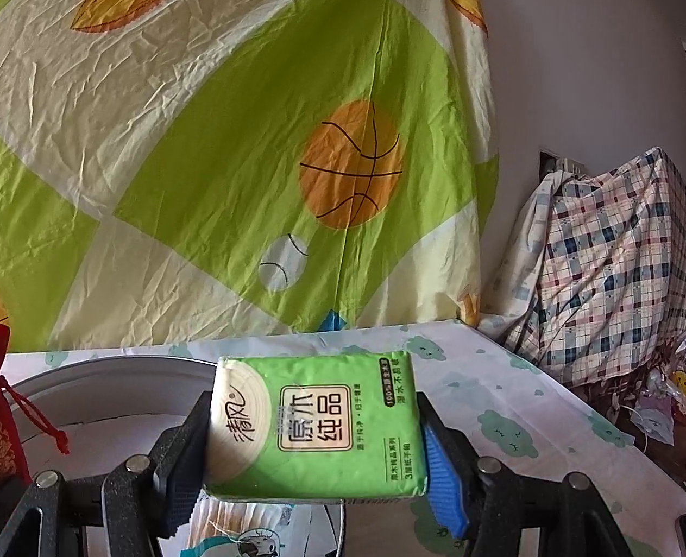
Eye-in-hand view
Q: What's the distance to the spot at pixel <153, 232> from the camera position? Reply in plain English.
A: Close to 34.0 cm.
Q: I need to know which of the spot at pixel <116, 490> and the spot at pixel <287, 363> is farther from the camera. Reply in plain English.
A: The spot at pixel <287, 363> is farther.
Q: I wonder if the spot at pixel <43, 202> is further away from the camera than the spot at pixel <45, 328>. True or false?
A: False.
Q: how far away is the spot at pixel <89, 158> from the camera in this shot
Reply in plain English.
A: Roughly 26.9 cm from the viewpoint.
